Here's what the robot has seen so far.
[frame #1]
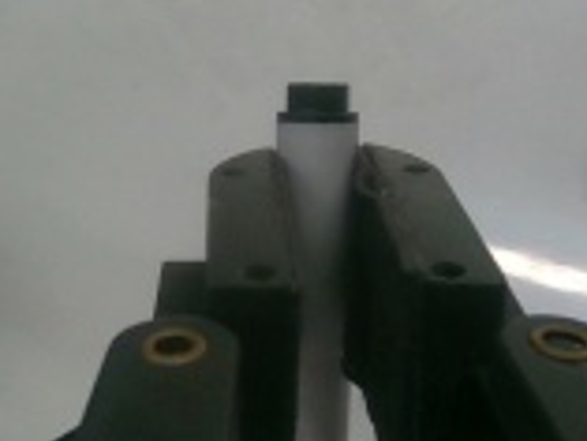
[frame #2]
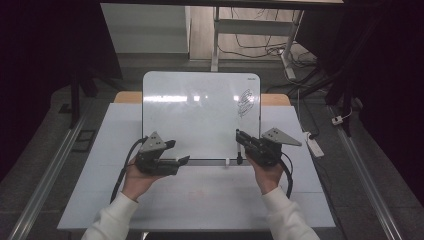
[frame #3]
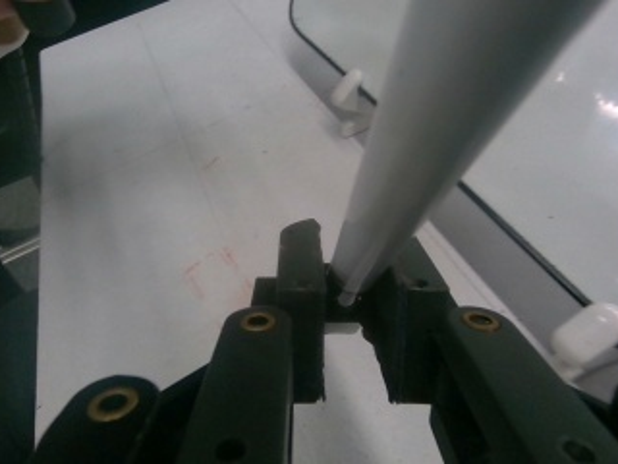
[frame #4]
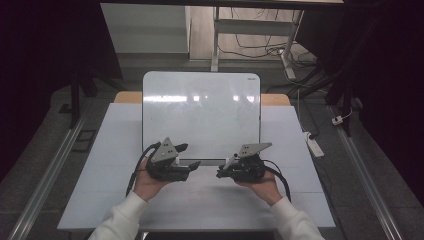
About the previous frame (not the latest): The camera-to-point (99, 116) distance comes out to 33.5 centimeters.
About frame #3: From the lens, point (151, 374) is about 19.0 centimeters away.
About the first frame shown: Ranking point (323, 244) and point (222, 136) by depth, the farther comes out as point (222, 136).
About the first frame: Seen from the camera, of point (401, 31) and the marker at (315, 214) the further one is point (401, 31).
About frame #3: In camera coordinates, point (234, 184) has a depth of 25.5 centimeters.
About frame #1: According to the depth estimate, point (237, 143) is 24.7 centimeters from the camera.
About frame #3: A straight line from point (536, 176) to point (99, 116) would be 31.9 centimeters long.
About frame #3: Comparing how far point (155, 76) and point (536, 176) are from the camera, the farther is point (155, 76).
